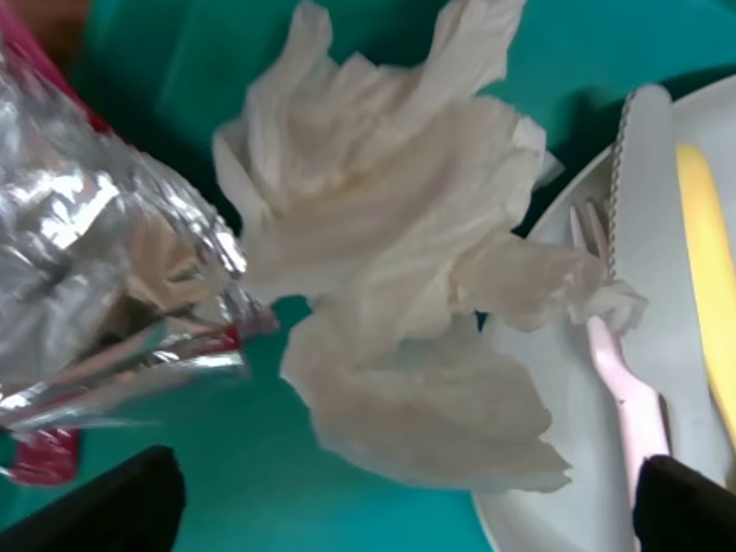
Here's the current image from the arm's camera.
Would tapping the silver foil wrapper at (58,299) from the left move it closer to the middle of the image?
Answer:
Yes.
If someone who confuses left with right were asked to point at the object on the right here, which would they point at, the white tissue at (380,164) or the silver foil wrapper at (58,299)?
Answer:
The silver foil wrapper.
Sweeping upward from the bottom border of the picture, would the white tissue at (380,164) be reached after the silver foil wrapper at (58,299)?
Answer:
Yes.
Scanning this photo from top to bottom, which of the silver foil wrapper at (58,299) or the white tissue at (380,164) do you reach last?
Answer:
The silver foil wrapper.
